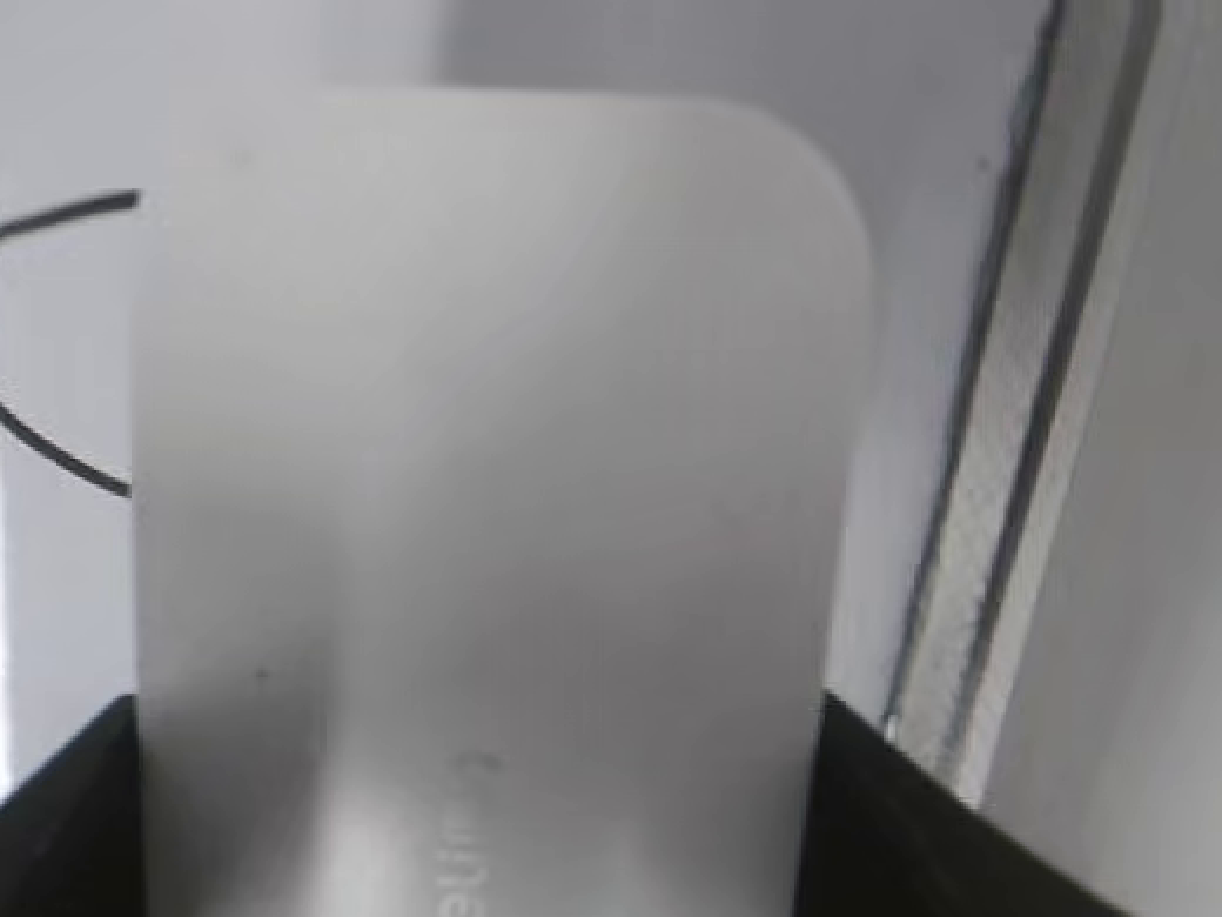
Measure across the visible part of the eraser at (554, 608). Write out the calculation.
True span ≈ 6.0 cm
Edges: (137, 608), (828, 608)
Span in pixels = 828 - 137 = 691 px
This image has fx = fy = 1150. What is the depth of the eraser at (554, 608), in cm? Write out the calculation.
Depth = focal length * true span / span in pixels = 1150 * 6.0 / 691 = 10.0 cm
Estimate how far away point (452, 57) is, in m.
0.188
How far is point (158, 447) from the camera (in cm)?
9.8
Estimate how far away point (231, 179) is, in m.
0.092
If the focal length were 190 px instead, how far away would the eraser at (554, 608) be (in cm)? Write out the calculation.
Depth = focal length * true span / span in pixels = 190 * 6.0 / 691 = 1.6 cm
